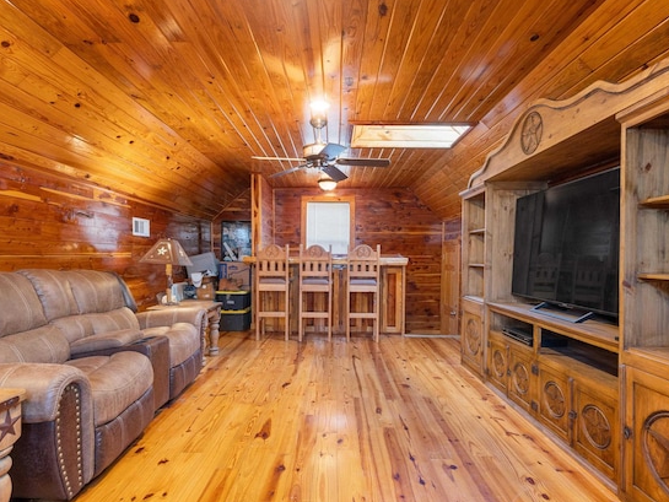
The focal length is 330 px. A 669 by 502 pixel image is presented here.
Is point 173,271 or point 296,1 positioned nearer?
point 296,1

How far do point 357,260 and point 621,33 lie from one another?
3295mm

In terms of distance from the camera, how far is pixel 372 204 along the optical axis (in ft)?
21.1

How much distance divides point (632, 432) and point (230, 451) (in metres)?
2.06

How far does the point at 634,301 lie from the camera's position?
5.05 ft

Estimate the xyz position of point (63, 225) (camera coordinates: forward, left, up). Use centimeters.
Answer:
(283, 236, 23)

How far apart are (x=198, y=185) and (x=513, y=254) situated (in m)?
4.17

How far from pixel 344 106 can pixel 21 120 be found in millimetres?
2300

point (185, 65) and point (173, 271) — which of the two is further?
point (173, 271)

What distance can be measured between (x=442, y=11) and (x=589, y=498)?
253 centimetres

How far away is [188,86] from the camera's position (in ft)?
8.08

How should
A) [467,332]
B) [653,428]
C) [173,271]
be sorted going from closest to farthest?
[653,428] < [467,332] < [173,271]

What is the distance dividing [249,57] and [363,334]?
3841 mm

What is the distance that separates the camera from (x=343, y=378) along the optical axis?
10.2 ft

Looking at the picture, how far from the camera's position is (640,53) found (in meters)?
1.72

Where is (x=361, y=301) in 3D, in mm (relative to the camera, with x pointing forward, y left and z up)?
(4864, -398, -743)

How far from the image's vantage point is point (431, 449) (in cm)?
198

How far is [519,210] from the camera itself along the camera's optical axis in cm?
279

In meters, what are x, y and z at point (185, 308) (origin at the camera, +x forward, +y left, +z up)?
(3.20, 1.46, -0.56)

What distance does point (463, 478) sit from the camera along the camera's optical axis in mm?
1732

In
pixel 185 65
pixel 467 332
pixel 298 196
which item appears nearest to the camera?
pixel 185 65

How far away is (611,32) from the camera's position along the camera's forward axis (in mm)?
1694

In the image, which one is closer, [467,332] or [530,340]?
[530,340]
